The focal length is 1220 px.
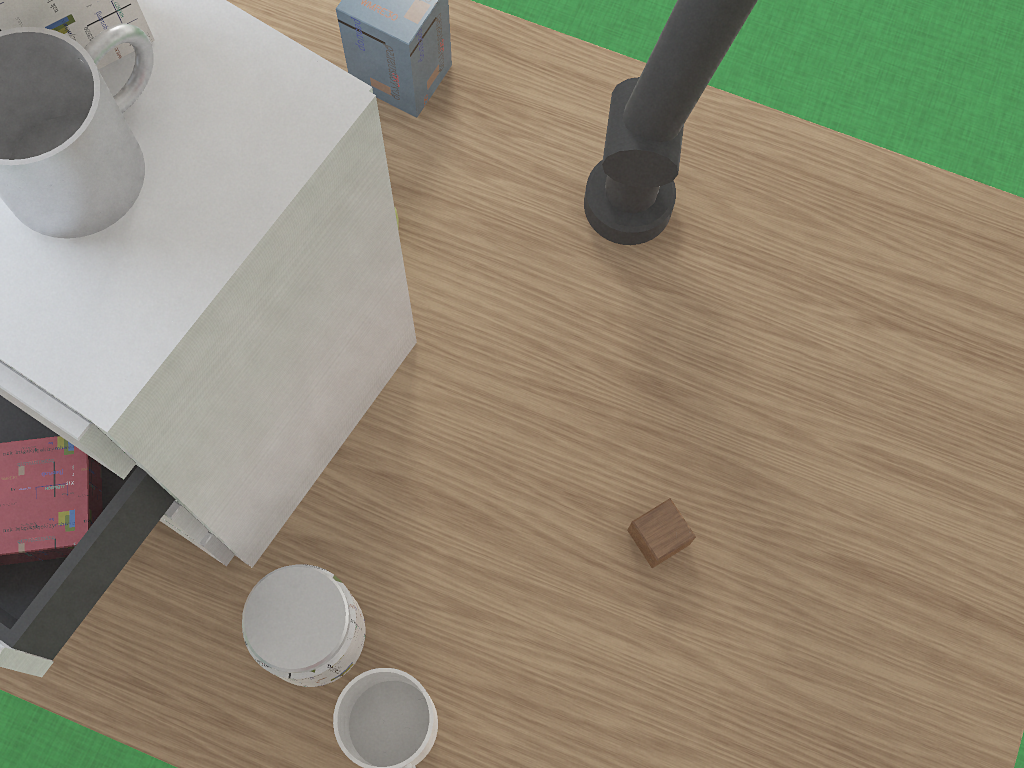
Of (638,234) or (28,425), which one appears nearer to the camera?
(28,425)

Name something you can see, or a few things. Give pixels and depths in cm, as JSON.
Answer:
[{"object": "box", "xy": [397, 48], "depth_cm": 108.2}, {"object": "mug", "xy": [52, 113], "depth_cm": 69.9}]

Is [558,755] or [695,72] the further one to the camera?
[558,755]

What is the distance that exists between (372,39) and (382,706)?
57.8 centimetres

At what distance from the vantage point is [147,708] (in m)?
1.005

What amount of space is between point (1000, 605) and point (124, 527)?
2.359 feet

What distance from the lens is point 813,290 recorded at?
113.2cm

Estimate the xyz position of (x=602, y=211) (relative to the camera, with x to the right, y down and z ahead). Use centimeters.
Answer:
(8.2, -15.7, 111.5)

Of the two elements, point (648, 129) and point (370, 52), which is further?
point (370, 52)

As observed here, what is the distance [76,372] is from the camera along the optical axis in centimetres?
65.9

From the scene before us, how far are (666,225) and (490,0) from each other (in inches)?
51.39

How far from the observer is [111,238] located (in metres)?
0.685

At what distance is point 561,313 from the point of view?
1.121m

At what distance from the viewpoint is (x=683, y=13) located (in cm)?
84.6

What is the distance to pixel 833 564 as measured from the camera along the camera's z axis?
105.1 centimetres

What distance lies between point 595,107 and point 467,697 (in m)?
0.569

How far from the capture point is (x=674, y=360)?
1108mm

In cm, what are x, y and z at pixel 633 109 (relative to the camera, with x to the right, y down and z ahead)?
(9.7, -21.8, 97.4)
